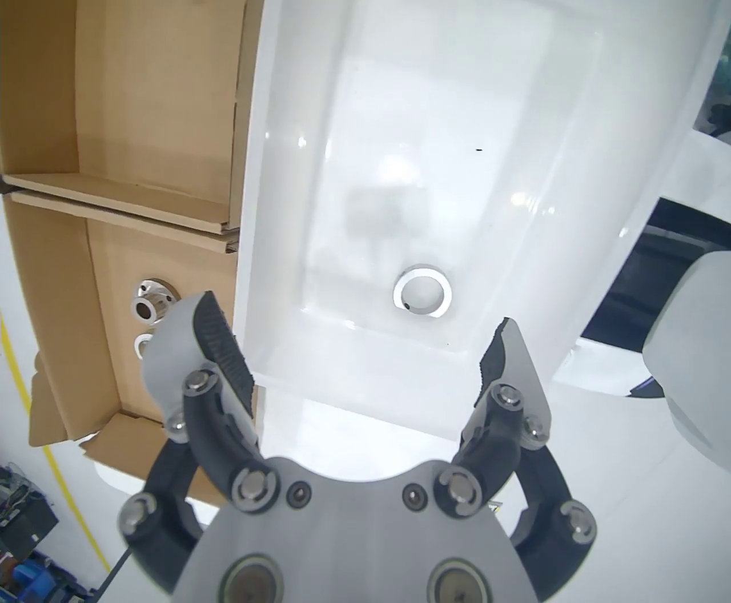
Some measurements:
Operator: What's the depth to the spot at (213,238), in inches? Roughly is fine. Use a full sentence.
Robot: The spot at (213,238) is at a depth of 7 in.
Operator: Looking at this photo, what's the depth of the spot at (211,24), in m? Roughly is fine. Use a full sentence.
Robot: The range from the camera to the spot at (211,24) is 0.19 m.
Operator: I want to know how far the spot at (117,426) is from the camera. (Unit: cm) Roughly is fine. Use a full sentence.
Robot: Relative to the camera, the spot at (117,426) sits at a depth of 35 cm.
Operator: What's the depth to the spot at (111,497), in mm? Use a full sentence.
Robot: The camera is separated from the spot at (111,497) by 1868 mm.
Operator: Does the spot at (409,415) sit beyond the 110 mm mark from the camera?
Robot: Yep.
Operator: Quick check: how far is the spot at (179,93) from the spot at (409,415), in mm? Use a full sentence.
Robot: The straight-line distance between the spot at (179,93) and the spot at (409,415) is 311 mm.
